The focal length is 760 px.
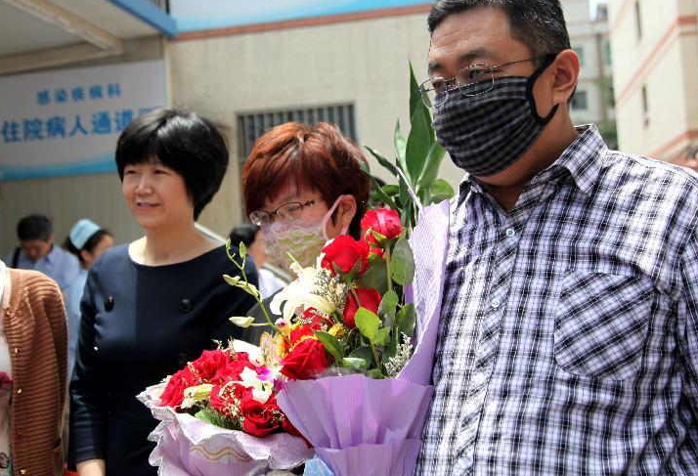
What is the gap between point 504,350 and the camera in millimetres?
1402

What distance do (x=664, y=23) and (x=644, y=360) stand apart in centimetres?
1832

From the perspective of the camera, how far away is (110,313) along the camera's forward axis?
214 cm

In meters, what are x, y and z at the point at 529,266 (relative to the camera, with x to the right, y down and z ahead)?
(0.34, 0.05, 1.44)

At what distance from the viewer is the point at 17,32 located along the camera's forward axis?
719 centimetres

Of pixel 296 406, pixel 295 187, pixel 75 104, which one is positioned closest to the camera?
pixel 296 406

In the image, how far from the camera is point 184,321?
2057 mm

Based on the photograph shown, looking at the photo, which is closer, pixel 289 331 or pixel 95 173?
pixel 289 331

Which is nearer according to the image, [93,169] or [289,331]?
[289,331]

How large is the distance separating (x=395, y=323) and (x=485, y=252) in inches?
8.9

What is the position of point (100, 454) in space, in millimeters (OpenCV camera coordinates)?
(-690, 599, 2103)

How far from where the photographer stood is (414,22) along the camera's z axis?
7923 millimetres

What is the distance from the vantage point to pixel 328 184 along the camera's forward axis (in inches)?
76.6

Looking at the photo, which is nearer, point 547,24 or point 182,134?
point 547,24

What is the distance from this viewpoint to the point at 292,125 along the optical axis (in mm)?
2037

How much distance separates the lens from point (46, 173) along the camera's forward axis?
7944 millimetres

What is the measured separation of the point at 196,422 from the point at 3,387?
0.98m

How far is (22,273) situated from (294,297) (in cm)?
123

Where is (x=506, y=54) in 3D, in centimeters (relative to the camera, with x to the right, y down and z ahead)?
(30, -35, 147)

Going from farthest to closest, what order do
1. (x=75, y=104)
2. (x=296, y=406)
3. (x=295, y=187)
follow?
(x=75, y=104)
(x=295, y=187)
(x=296, y=406)

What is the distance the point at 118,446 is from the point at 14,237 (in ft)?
22.9

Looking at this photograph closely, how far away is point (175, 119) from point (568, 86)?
3.76 feet

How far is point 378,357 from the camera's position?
4.96 feet
